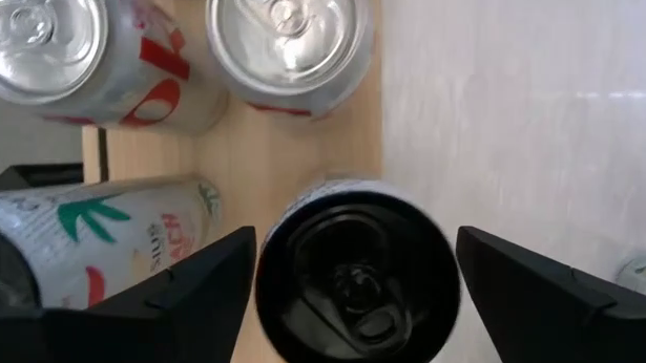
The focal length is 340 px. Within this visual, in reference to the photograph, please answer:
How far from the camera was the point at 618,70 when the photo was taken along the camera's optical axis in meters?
0.27

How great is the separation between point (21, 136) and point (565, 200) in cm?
138.1

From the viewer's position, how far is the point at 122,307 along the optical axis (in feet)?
0.19

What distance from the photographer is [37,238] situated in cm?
9.6

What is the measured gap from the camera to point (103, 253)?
0.11 metres

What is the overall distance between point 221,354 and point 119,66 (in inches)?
4.13

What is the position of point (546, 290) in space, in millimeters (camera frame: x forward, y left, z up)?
(69, -46, -22)

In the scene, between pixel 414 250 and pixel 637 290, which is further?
pixel 637 290

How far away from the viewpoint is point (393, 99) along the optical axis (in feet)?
0.90

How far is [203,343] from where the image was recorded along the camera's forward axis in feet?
0.23

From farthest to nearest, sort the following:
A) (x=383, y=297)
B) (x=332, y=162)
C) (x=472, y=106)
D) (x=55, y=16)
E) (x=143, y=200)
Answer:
(x=472, y=106) → (x=332, y=162) → (x=143, y=200) → (x=55, y=16) → (x=383, y=297)

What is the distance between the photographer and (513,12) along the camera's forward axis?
270 millimetres

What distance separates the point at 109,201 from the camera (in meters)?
0.13

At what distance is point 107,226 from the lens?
0.401ft

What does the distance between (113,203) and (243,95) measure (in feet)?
0.22

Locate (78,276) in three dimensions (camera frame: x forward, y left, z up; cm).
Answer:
(10.3, 7.4, -2.9)

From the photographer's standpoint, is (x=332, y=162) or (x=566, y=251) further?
(x=566, y=251)

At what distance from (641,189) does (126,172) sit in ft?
1.32

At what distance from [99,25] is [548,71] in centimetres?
30.4

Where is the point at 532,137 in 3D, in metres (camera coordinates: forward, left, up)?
(0.275, -0.171, 0.036)

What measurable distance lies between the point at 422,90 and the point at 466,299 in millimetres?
177

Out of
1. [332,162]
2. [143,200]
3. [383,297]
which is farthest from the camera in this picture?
[332,162]

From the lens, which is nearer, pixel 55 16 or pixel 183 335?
pixel 183 335
